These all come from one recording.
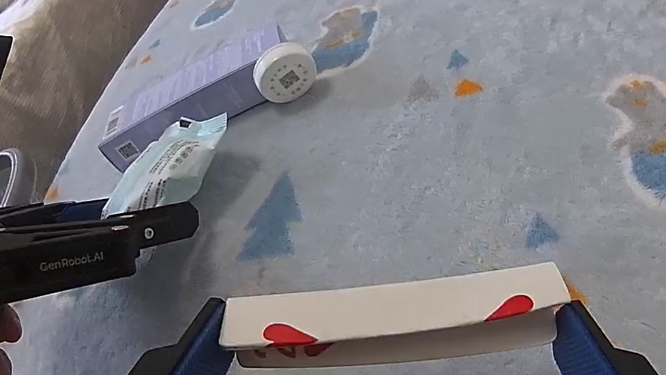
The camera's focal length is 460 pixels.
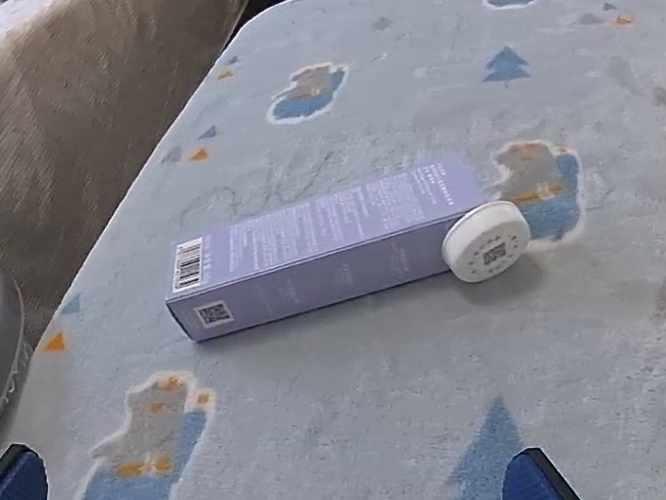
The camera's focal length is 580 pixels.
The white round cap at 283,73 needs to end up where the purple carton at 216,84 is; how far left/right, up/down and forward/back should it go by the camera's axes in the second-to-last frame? left 4.7 centimeters / down 0.3 centimeters / forward 0.5 centimeters
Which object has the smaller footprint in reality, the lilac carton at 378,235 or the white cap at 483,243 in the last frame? the white cap
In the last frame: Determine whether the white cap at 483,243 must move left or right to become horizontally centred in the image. left
